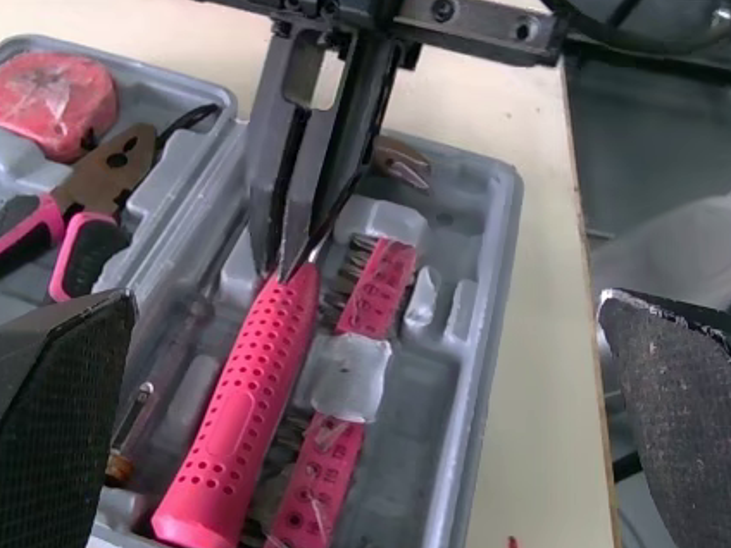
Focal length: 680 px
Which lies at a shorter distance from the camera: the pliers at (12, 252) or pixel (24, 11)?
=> Checking the pliers at (12, 252) against pixel (24, 11), the one with less depth is the pliers at (12, 252).
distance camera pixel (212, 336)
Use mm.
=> Looking through the camera, pixel (212, 336) is about 217 mm away.
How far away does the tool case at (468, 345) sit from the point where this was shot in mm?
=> The distance between the camera and the tool case at (468, 345) comes out to 222 mm.
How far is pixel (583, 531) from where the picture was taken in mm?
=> In this image, the depth of pixel (583, 531) is roughly 208 mm.
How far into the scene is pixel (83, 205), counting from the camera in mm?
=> Pixel (83, 205) has a depth from the camera of 236 mm.
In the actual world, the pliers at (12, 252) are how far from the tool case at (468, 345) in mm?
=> Measured in 3D, the distance from the pliers at (12, 252) to the tool case at (468, 345) is 153 mm.
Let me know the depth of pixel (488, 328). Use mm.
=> Looking through the camera, pixel (488, 328) is about 222 mm away.
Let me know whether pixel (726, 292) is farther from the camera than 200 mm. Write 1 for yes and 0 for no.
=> 1
